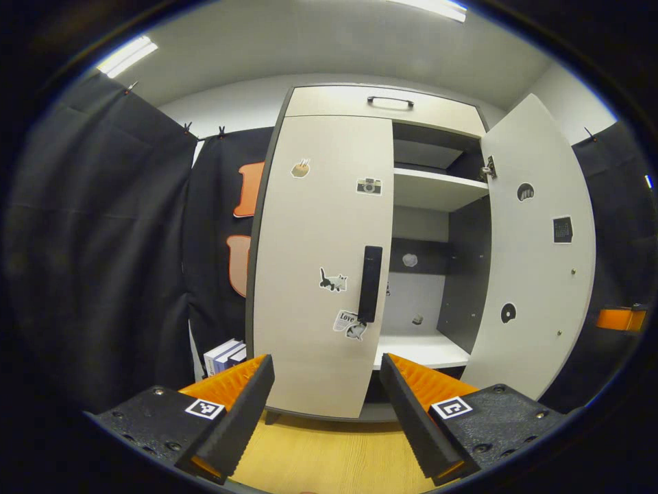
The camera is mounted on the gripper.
Could you work out the distance between the white double-door shoe cabinet located at (337, 102) and the shelves located at (433, 195)?
Answer: ~364 millimeters
Give the depth of the shelves located at (433, 195) relative to the camera.
Answer: ~511 millimeters
Judging from the image, how far is point (201, 250) from the dark vertical handle located at (369, 283)?
Answer: ~998 millimeters
How far off is point (262, 132) from whoever took this picture?
Answer: ~1022 millimeters
Estimate depth: the dark vertical handle located at (369, 283).
Answer: ~355 millimeters
Along the viewing direction, how far away is the white double-door shoe cabinet located at (337, 102)?
Answer: ~431 millimeters
point (201, 250) or point (262, 259) nearer to camera
Answer: point (262, 259)
what's the gap in depth from point (421, 396) to point (312, 272)
Answer: ~323 millimeters
